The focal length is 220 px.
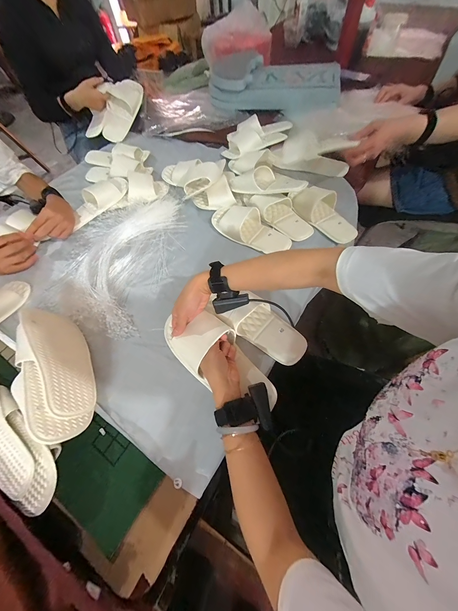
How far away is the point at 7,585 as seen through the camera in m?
0.26

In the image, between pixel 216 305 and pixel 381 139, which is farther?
pixel 381 139

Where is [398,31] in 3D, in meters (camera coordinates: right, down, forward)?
(0.967, -1.562, 1.278)

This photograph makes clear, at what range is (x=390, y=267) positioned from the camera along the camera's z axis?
26.4 centimetres

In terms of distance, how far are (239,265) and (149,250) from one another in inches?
13.36

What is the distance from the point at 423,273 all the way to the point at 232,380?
286mm

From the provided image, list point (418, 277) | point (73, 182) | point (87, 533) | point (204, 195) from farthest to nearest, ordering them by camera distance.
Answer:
point (73, 182), point (204, 195), point (87, 533), point (418, 277)

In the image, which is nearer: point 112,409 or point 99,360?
point 112,409

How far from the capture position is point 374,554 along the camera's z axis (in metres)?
0.19

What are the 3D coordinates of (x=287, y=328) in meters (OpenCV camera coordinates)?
(0.124, 0.049, 0.473)

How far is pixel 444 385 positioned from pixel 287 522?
0.804ft

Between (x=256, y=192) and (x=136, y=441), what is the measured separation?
2.131 ft

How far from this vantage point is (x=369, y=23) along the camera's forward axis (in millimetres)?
1154

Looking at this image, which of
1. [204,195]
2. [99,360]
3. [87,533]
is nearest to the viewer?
[87,533]

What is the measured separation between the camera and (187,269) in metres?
0.58

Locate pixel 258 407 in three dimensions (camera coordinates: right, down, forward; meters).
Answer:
(0.047, 0.166, 0.366)

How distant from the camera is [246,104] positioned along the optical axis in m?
0.99

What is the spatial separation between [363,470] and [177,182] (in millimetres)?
831

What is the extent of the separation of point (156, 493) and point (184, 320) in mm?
287

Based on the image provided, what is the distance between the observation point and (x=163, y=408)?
0.42 m

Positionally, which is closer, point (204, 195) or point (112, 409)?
point (112, 409)

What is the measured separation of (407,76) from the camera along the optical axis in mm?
1130

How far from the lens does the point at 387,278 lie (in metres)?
0.26
